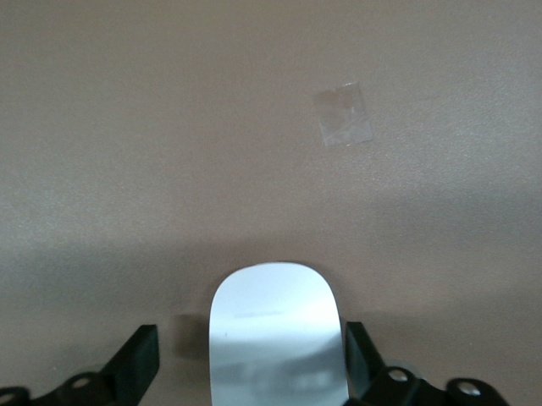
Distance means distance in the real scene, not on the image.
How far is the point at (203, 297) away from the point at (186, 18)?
138mm
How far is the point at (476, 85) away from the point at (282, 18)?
102mm
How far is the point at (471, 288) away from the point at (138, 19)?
211mm
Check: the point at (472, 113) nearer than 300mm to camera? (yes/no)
yes
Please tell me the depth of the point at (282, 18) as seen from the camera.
162mm
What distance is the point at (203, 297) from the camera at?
158mm
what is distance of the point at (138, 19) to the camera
163mm
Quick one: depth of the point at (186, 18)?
163mm
